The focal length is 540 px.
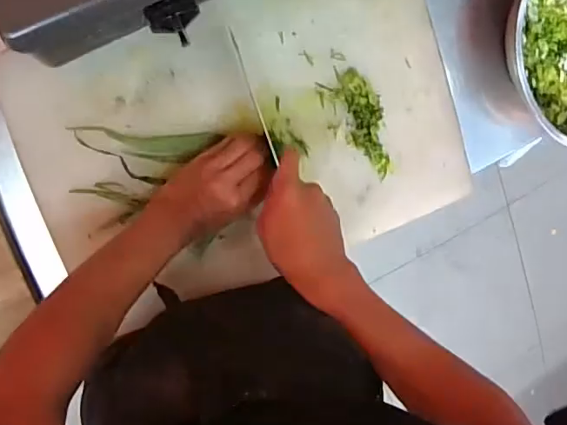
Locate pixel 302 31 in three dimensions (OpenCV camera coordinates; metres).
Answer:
(0.018, -0.187, 0.534)

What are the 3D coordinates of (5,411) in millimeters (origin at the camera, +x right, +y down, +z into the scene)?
(-182, 135, 299)

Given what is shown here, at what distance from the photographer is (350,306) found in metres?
0.453

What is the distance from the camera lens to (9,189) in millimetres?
520

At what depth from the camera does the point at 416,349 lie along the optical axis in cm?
43.4

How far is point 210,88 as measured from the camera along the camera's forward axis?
523mm

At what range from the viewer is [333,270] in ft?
1.525

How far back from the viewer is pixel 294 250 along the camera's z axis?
1.548 feet

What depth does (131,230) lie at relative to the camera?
49.6 cm

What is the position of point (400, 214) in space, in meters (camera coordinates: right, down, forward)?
(0.135, 0.003, 0.612)

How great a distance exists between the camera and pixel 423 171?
60.3cm

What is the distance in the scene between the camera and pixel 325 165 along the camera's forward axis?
579 millimetres
